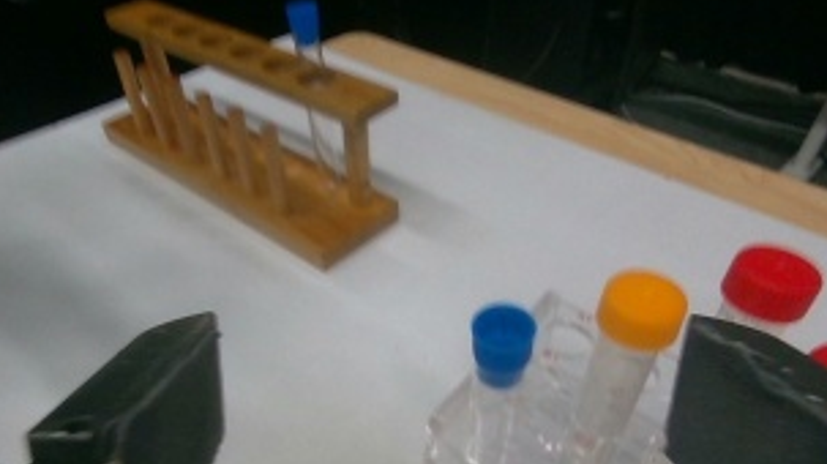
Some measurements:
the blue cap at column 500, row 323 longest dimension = 2.1 cm
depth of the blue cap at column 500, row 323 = 15.1 cm
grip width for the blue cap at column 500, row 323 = 1.4 cm
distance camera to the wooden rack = 36.3 cm
